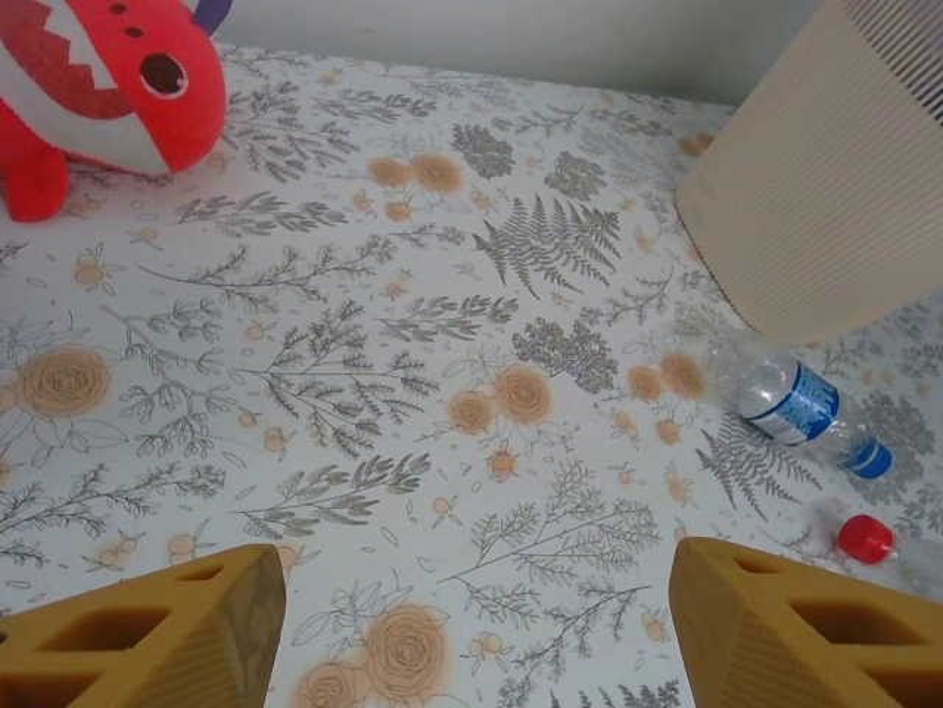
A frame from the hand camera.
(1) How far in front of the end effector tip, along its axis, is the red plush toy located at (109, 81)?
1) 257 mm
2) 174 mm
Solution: 1)
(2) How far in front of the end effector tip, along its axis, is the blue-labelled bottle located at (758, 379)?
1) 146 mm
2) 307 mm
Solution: 2)
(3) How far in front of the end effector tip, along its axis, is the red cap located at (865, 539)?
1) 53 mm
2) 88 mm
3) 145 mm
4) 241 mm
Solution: 4)
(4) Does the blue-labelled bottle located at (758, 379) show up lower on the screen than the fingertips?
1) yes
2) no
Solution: 2)
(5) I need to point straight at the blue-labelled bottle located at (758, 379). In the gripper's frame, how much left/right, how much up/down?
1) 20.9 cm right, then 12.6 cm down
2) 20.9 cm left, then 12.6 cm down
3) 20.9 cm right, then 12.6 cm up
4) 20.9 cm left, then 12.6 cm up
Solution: 1)
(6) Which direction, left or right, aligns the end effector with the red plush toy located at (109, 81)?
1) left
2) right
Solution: 1)
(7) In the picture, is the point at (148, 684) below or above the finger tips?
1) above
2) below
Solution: 2)
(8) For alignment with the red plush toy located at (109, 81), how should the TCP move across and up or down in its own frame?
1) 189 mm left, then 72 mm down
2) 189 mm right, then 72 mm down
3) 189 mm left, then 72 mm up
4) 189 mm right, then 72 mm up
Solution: 3)
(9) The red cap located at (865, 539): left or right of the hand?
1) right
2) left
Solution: 1)
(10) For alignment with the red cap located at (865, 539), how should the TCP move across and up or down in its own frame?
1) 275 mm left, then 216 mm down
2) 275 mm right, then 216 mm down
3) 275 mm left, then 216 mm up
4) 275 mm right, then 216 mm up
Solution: 2)
